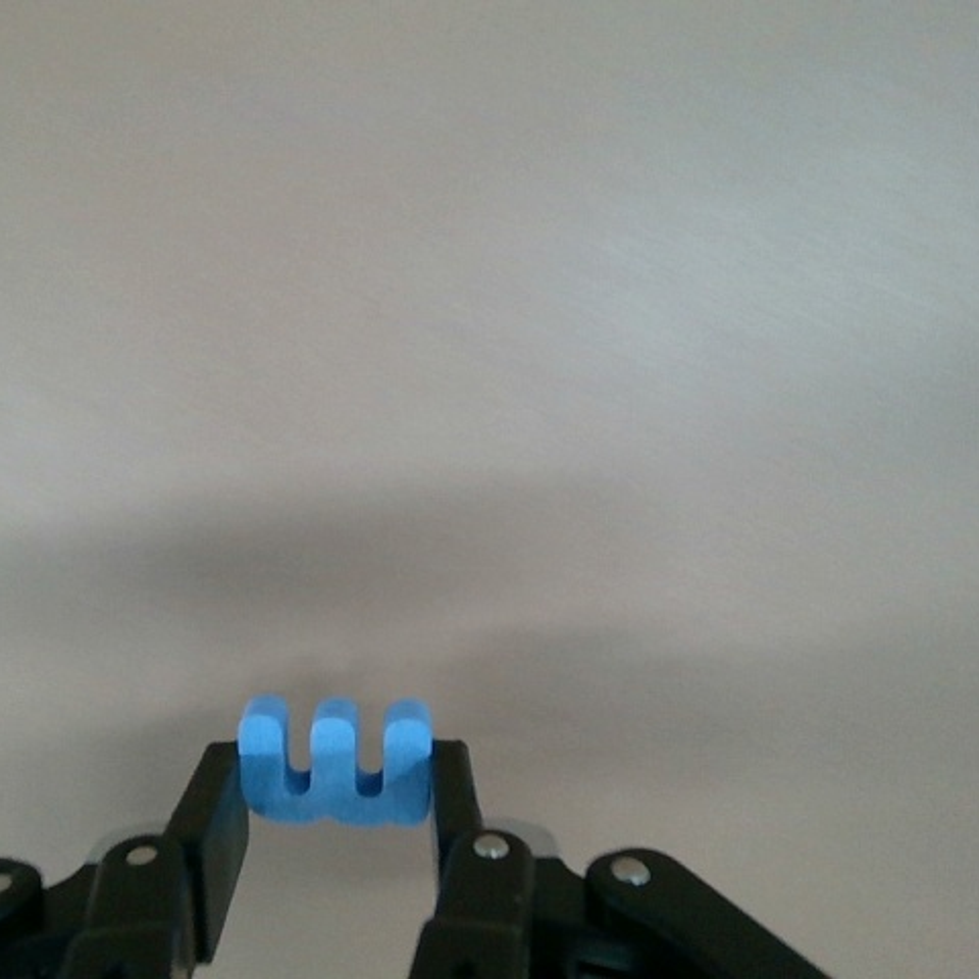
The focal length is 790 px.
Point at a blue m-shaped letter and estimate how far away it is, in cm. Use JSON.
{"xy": [333, 747], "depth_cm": 14.6}
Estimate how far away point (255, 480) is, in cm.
21.1
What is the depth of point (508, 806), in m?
0.211
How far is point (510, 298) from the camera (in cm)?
20.0
